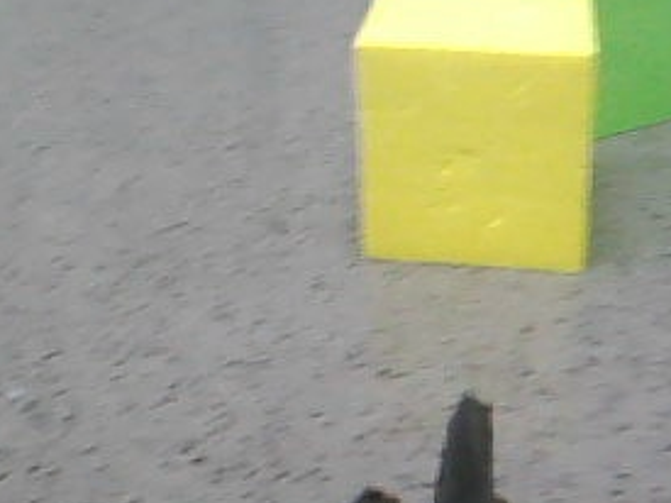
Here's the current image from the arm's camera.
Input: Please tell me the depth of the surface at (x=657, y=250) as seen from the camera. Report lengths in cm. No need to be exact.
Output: It's about 33 cm away.
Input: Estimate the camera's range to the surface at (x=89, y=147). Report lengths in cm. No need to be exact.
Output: About 40 cm from the camera.
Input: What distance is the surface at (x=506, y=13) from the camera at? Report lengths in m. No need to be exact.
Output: 0.32 m from the camera.
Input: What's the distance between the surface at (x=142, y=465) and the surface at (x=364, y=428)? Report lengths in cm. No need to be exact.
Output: ~5 cm
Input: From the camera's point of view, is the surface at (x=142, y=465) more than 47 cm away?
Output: Nope
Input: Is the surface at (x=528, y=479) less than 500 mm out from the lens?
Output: Yep
